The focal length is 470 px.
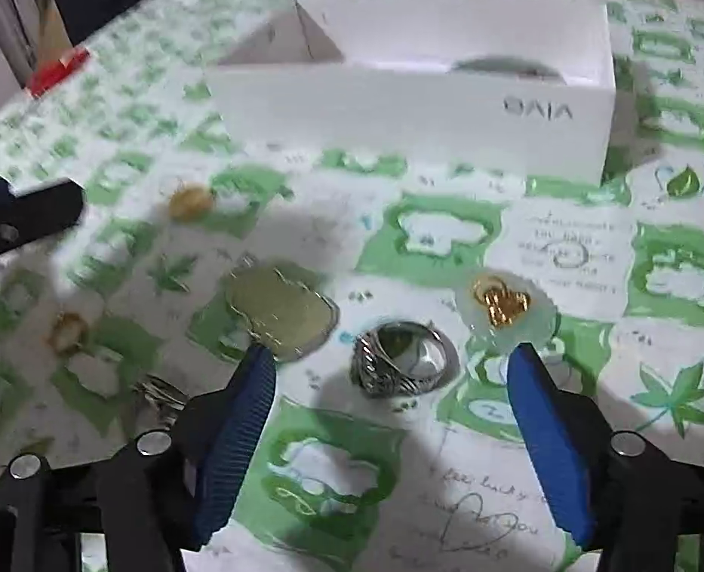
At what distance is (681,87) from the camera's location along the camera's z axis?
18.9cm

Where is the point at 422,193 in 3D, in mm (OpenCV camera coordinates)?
(28, -37, 180)

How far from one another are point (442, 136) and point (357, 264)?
0.064m

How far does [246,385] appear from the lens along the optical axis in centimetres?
9.8

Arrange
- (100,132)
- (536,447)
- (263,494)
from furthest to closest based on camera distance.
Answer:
1. (100,132)
2. (263,494)
3. (536,447)

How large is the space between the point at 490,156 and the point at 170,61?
11.65 inches

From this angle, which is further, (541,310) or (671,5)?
(671,5)

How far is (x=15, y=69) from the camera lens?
1.894m

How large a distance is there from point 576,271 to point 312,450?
0.332ft

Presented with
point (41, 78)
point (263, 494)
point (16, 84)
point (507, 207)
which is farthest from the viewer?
point (16, 84)

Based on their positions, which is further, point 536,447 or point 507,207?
point 507,207

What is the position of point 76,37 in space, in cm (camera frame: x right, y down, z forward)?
(-67.4, -56.2, 84.5)

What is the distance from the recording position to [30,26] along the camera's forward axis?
171.7 cm

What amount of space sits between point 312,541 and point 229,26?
40.1 centimetres

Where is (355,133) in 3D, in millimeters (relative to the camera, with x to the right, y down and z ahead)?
(1, -67, 196)

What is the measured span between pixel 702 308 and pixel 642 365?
0.107ft

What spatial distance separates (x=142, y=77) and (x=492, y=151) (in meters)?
0.303

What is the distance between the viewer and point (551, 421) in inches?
3.27

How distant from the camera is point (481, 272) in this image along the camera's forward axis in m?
0.151

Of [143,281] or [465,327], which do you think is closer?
[465,327]

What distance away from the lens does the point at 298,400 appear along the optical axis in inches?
5.44

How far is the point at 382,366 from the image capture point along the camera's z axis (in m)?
0.138

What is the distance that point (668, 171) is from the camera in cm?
15.6
